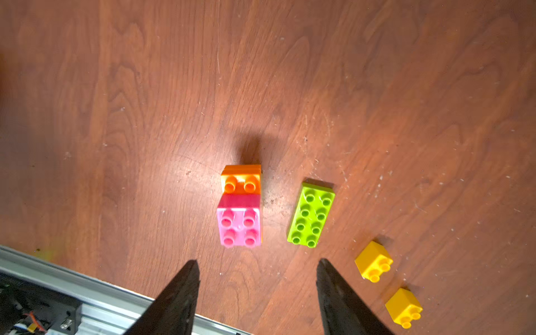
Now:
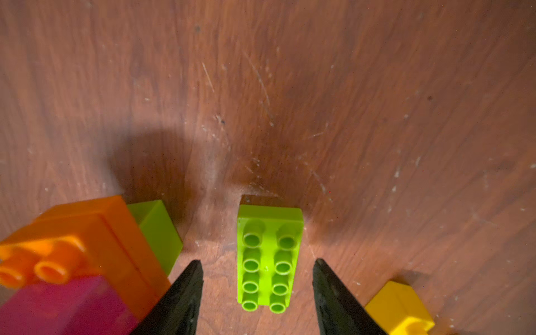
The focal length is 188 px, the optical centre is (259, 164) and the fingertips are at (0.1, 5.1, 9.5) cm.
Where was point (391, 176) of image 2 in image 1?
[378, 178]
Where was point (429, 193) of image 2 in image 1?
[395, 190]
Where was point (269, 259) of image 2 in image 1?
[313, 212]
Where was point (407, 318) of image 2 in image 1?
[379, 255]
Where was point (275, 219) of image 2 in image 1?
[321, 190]
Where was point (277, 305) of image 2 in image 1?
[311, 241]
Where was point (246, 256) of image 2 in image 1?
[303, 208]
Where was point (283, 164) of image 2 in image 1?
[329, 164]
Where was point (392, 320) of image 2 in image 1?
[371, 257]
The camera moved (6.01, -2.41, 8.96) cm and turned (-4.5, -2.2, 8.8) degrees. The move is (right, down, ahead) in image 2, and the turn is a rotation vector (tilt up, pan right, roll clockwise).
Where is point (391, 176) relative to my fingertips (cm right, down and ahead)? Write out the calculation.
In image 1: (378, 178)
Lens distortion: small
With the camera's turn undone = (378, 178) rotated by (4.5, 2.2, -8.8) degrees = (388, 144)
Disparity in y = 144 - 176 = -32 px
Pixels from centre = 144 - 164 = -20 px
Depth = (focal length * move down - pixels from centre * move ahead) / disparity = (188 * (-2.41) - (-20) * 8.96) / (-32) = (-453.08 - (-179.2)) / (-32) = -273.88 / (-32) = 8.6 cm
Right of the camera = (x - centre x) * depth / focal length = (391 - 259) * 8.6 / 188 = 6.0 cm
Down from the camera = (y - centre y) * depth / focal length = (176 - 164) * 8.6 / 188 = 0.5 cm
Offset = (right, down, depth) - fingertips = (6.0, 0.5, 8.6) - (0.1, 5.1, 9.5) = (5.9, -4.6, -0.9) cm
Between the fingers? no
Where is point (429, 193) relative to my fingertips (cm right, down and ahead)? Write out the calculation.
In image 1: (395, 190)
Lens distortion: small
With the camera's turn undone = (395, 190) rotated by (4.5, 2.2, -8.8) degrees = (407, 154)
Disparity in y = 154 - 193 = -39 px
Pixels from centre = 154 - 164 = -10 px
Depth = (focal length * move down - pixels from centre * move ahead) / disparity = (188 * (-2.41) - (-10) * 8.96) / (-39) = (-453.08 - (-89.6)) / (-39) = -363.48 / (-39) = 9.3 cm
Right of the camera = (x - centre x) * depth / focal length = (429 - 259) * 9.3 / 188 = 8.4 cm
Down from the camera = (y - centre y) * depth / focal length = (193 - 164) * 9.3 / 188 = 1.4 cm
Offset = (right, down, depth) - fingertips = (8.4, 1.4, 9.3) - (0.1, 5.1, 9.5) = (8.3, -3.7, -0.2) cm
Between the fingers? no
